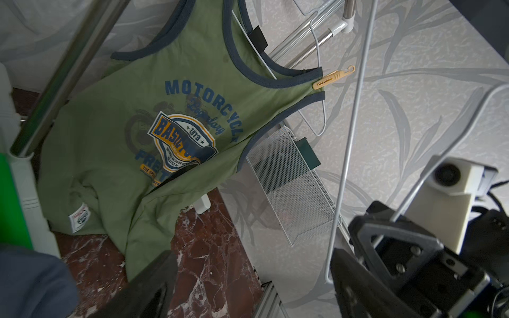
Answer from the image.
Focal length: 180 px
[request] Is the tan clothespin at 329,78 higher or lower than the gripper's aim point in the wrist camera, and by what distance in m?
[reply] up 0.060m
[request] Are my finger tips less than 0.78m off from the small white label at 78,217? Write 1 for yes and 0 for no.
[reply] 1
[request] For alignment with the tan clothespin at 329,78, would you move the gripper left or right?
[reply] right
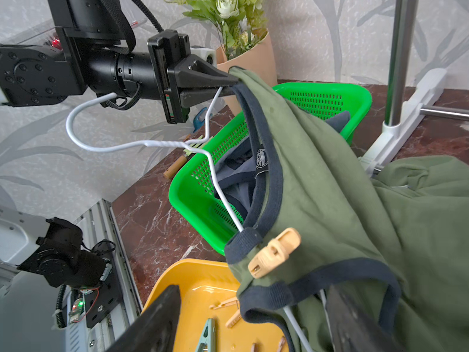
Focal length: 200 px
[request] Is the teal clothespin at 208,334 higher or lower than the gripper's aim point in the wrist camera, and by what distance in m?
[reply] down 0.216m
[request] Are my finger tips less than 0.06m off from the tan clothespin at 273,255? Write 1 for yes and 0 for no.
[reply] 1
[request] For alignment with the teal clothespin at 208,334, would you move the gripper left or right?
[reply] left
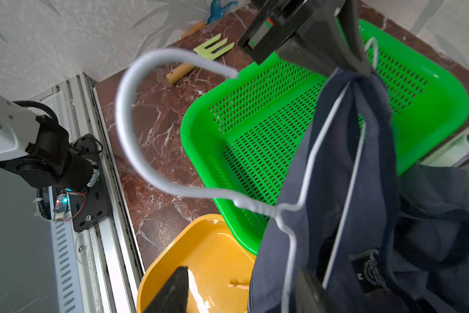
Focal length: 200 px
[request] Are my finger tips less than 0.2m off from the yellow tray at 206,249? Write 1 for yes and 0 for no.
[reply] 0
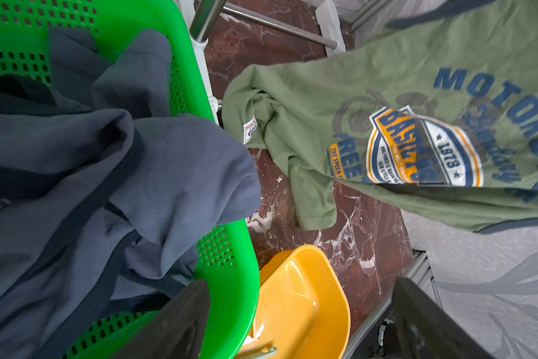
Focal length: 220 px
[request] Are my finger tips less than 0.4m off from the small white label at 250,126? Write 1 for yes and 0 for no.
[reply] 1
